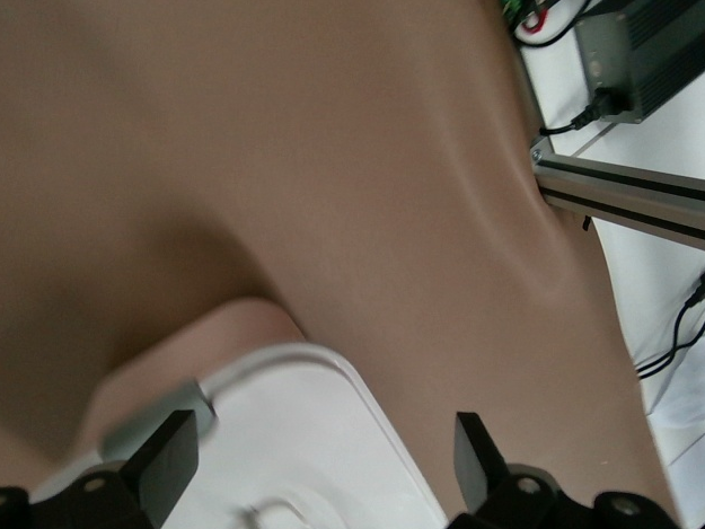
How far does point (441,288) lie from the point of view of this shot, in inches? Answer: 19.7
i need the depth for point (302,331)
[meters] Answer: 0.448
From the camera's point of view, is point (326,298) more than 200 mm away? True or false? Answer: True
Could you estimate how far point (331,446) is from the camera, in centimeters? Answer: 31.1
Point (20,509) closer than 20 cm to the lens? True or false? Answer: True
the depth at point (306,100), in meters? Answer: 0.373
